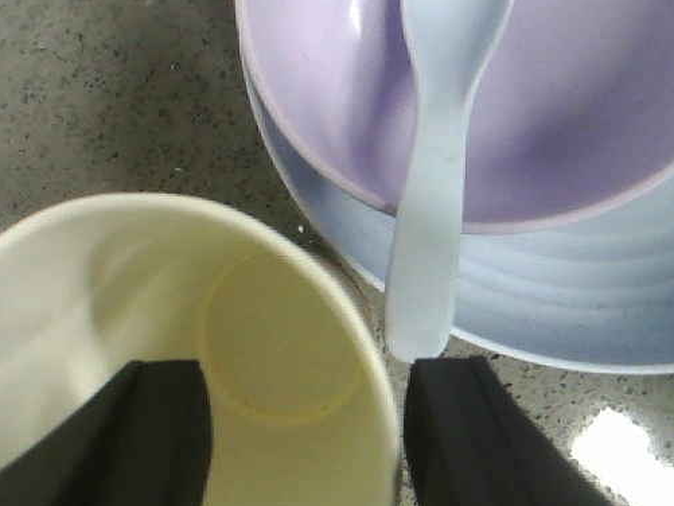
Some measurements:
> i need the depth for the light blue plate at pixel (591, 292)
0.22 m or so.
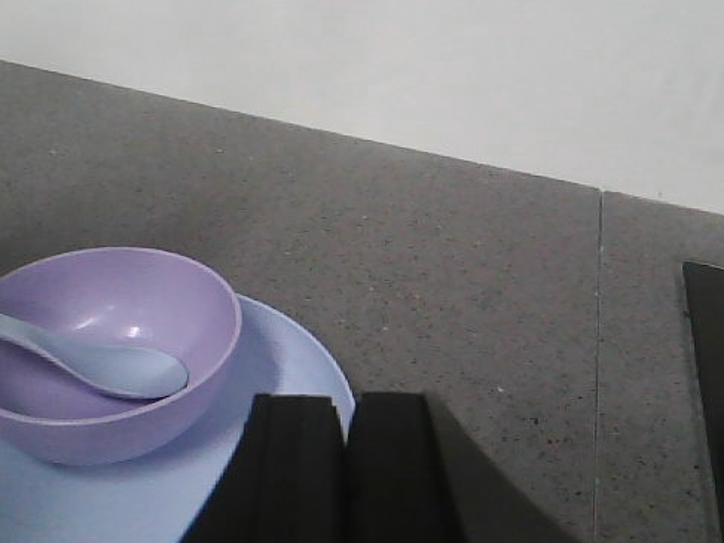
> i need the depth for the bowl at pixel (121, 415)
0.31 m or so.
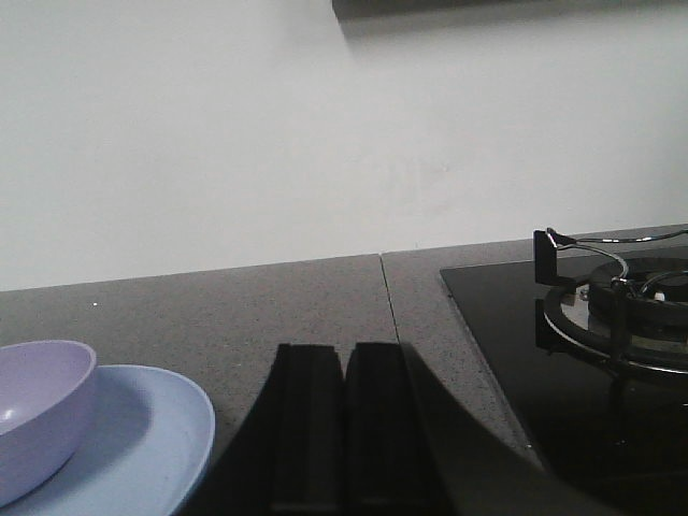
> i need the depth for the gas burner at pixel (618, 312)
0.37 m or so.
